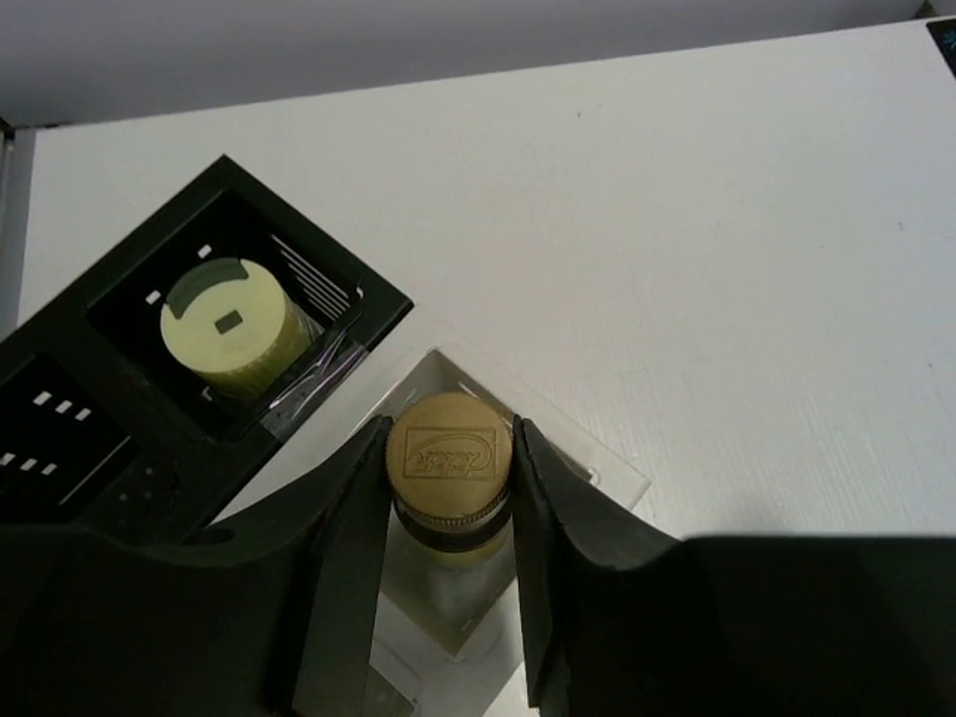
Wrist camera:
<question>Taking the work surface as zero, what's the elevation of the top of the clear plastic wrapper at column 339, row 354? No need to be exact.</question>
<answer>129 millimeters</answer>
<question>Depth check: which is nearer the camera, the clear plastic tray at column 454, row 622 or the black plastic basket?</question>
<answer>the clear plastic tray</answer>
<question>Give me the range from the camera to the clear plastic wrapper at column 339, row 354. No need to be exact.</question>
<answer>214 millimeters</answer>
